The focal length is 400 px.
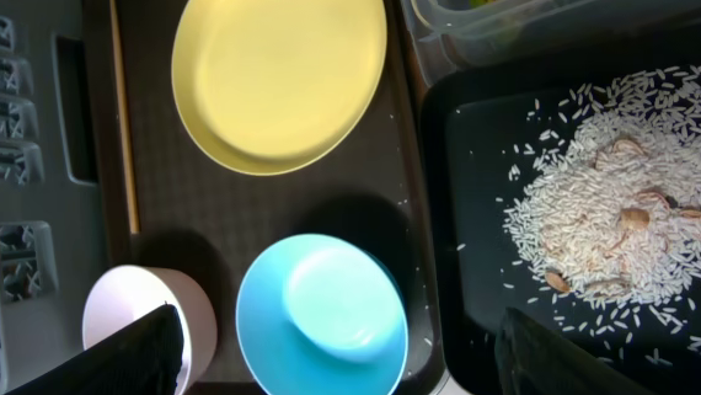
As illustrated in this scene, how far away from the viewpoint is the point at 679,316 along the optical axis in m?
0.226

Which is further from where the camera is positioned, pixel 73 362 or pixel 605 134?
pixel 605 134

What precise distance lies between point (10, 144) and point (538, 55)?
40.5cm

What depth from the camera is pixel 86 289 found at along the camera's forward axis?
0.351m

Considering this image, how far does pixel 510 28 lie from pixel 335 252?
6.90 inches

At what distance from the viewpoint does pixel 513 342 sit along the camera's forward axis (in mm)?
94

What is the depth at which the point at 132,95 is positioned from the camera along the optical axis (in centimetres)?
36.9

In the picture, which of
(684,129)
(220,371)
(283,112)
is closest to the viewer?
(684,129)

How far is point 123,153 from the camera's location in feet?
1.214

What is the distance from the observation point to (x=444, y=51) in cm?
26.4

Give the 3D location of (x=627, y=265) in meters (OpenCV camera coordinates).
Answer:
(0.158, 0.038, 0.232)

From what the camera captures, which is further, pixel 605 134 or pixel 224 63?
pixel 224 63

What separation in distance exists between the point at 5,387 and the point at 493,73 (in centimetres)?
41.1

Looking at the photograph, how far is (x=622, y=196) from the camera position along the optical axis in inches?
9.00

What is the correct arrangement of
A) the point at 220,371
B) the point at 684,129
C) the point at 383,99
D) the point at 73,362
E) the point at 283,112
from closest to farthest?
the point at 73,362
the point at 684,129
the point at 383,99
the point at 283,112
the point at 220,371

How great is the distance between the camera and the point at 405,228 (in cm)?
28.0

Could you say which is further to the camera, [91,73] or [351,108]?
[91,73]

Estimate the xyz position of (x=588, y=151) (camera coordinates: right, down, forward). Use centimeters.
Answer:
(14.0, -2.7, 23.9)

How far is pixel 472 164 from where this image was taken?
0.265 m

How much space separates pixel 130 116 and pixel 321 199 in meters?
0.214

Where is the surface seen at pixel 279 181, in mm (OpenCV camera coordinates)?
(-56, -13, 315)

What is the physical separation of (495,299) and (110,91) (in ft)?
1.270

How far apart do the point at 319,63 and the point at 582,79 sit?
0.174 metres
